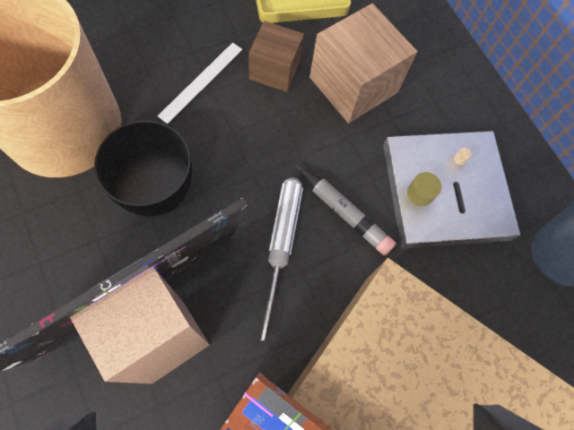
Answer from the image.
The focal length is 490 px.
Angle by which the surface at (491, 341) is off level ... 0°
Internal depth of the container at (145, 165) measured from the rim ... 0.03 metres
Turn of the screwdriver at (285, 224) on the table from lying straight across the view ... 80°
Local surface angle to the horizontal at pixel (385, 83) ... 90°
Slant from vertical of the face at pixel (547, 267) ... 6°
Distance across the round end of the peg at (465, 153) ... 0.01 metres
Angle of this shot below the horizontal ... 70°
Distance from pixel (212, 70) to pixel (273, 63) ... 0.05 metres
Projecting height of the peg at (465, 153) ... 0.01 metres
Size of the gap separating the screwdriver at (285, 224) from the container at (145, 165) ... 0.06 metres
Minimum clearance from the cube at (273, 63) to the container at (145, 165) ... 0.08 metres
